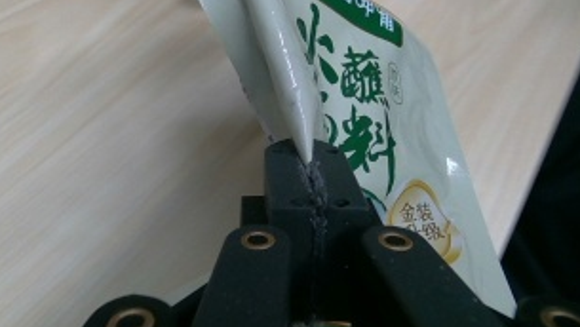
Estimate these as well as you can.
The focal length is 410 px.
What's the camera's distance to the spot at pixel <238, 132>, in metres? Number only. Answer: 0.202
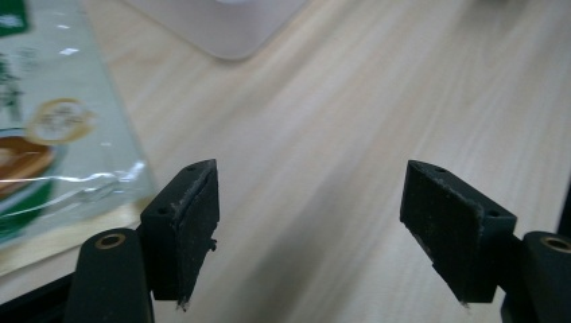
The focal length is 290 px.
What's the camera's distance to the spot at pixel <434, 101>, in metres? Number only. Answer: 0.183
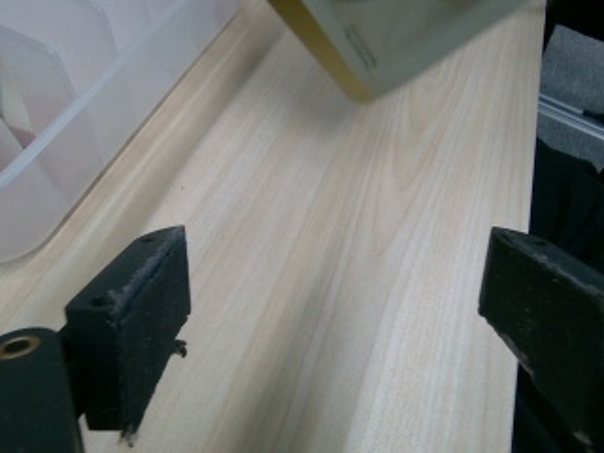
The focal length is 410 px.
What's the camera's distance to the spot at pixel <506, 335>, in metres? Number only. Answer: 0.087
